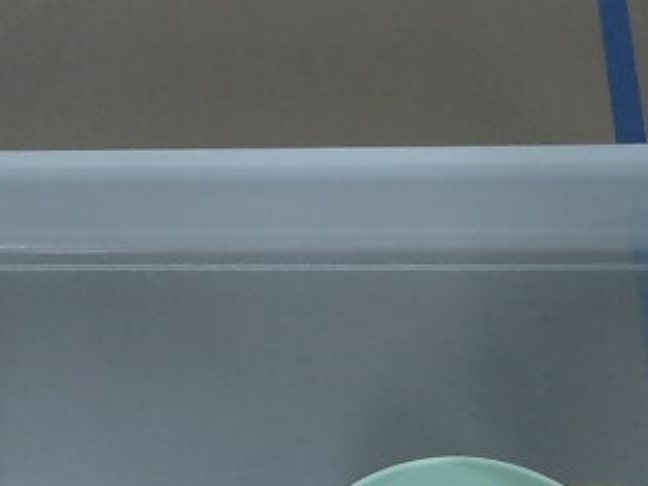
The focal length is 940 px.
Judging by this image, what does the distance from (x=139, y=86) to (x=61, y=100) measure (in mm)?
29

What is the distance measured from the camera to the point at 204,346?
32.4cm

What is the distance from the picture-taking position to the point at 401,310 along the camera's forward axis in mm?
322

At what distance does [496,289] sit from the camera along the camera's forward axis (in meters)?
0.32

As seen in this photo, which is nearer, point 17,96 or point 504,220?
point 504,220

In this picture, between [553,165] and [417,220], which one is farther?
[417,220]

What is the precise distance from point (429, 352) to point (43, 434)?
0.13 m

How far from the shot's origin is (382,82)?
0.34 metres

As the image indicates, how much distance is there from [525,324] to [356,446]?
0.07m

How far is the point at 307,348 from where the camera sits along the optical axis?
322 mm

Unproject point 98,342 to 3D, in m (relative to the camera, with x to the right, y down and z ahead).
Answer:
(-0.078, 0.034, 0.326)

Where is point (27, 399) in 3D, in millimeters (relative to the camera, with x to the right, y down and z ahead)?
(-102, 54, 324)

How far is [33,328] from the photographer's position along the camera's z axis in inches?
12.91

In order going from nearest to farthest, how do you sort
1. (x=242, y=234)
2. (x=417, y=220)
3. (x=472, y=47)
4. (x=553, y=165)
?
(x=553, y=165) < (x=417, y=220) < (x=242, y=234) < (x=472, y=47)

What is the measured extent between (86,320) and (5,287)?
32 millimetres

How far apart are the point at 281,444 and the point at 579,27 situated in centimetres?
17.9

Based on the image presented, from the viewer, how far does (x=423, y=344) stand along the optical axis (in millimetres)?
320

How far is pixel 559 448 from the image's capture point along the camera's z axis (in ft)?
1.02

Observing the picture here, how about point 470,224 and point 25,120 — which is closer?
point 470,224

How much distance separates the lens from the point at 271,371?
0.32m

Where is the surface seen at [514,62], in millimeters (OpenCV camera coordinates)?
(67, -64, 334)

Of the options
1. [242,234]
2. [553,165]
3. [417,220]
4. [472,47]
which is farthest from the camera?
[472,47]

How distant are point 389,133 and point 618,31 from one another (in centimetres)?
8.9
